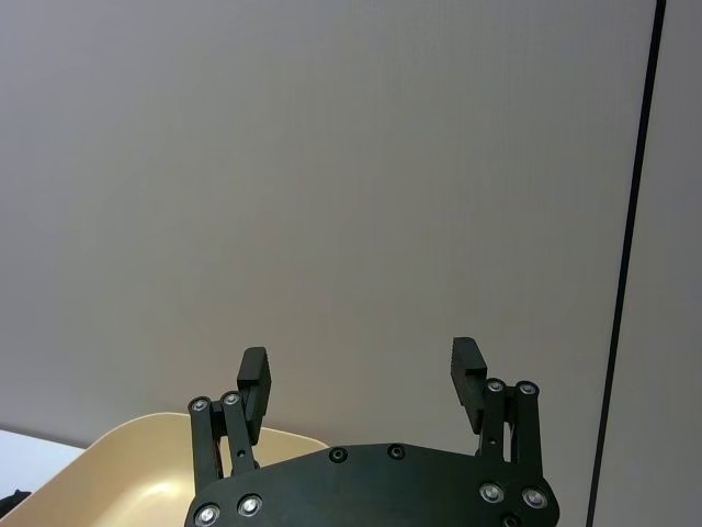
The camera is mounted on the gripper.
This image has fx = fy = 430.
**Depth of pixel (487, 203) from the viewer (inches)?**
11.4 in

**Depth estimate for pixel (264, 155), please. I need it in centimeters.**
32.7 cm

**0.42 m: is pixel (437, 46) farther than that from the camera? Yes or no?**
no

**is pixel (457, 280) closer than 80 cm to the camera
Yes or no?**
yes

